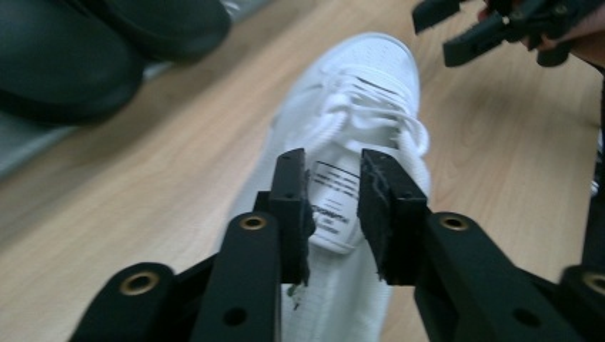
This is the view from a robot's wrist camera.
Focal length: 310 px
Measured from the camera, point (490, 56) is 375mm away.
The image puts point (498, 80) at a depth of 356mm.
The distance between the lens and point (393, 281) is 83mm.
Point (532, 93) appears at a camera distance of 358mm.
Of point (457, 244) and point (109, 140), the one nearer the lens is point (457, 244).
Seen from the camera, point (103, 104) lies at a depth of 196mm.
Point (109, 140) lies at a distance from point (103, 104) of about 33mm.
